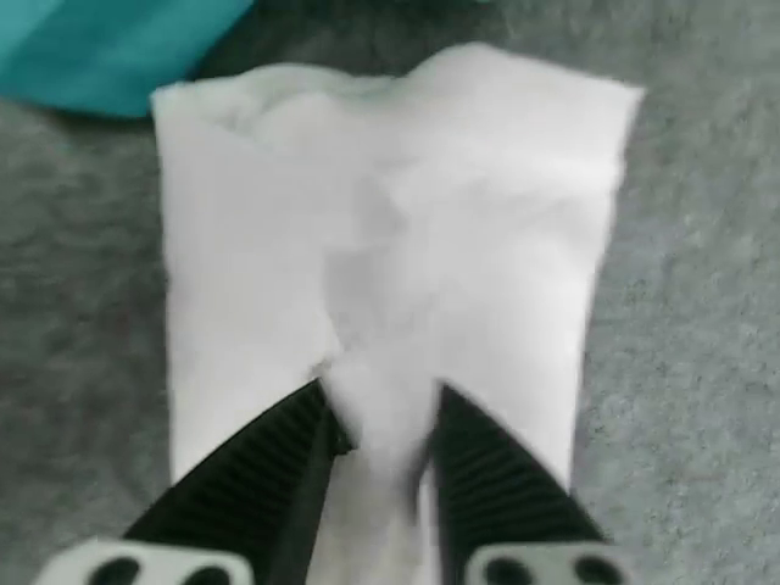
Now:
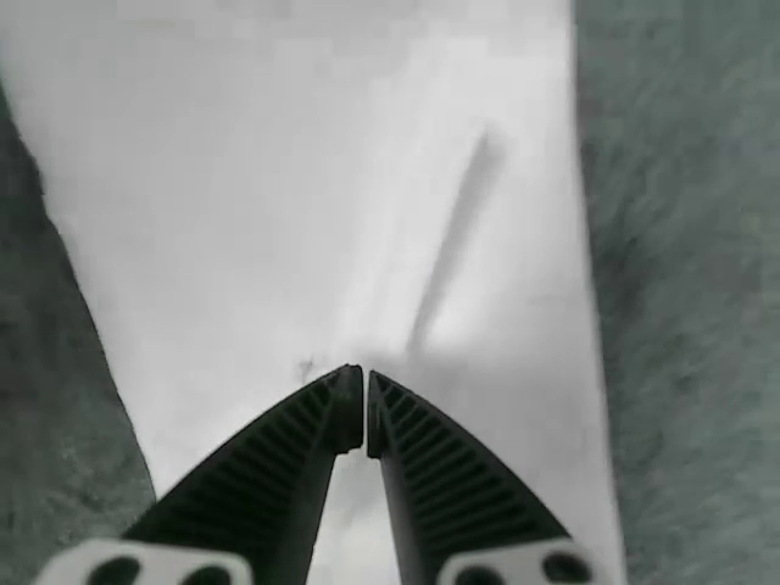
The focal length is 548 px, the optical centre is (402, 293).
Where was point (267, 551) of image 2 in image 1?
on the gripper
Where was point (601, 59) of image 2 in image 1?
[614, 283]
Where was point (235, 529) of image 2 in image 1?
on the gripper
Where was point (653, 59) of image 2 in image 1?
[649, 291]
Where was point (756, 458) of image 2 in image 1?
out of view
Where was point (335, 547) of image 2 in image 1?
out of view
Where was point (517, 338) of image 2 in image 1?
hidden
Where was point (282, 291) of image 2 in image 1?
hidden
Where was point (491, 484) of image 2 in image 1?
on the gripper
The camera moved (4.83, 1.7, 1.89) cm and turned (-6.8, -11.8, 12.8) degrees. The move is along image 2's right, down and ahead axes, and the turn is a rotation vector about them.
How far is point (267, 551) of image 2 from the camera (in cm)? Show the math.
In image 1: it moves with the camera, so can't triangulate
Depth ≈ 7.8 cm
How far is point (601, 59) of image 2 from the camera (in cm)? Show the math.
In image 1: (614, 283)
Lens distortion: small
Corrected for the turn = (614, 283) rotated by (6.8, 11.8, -12.8) degrees = (744, 146)
Shift in x = 744 − 601 = 143 px
Pixels from centre = 744 − 402 = 342 px
Depth = (focal length × move right − pixels from centre × move ahead) ÷ shift = (548 × 4.83 − 342 × 1.89) ÷ 143 = (2646.84 − 646.38) ÷ 143 = 2000.46 ÷ 143 = 14.0 cm
